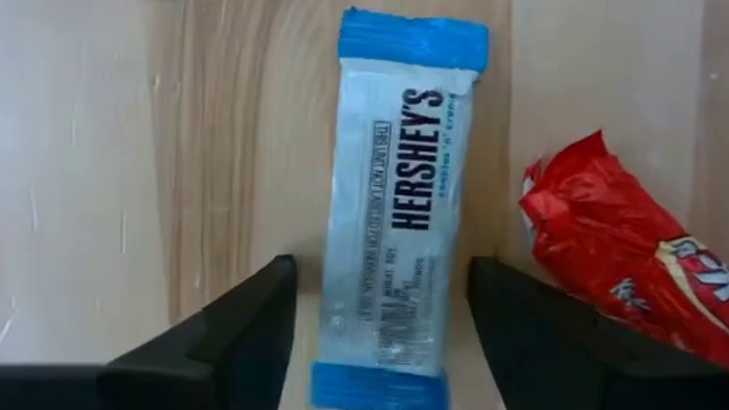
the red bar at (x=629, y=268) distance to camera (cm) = 9.0
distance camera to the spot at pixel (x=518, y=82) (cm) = 9.7
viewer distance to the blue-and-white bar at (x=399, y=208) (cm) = 9.1
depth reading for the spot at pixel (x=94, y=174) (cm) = 10.0
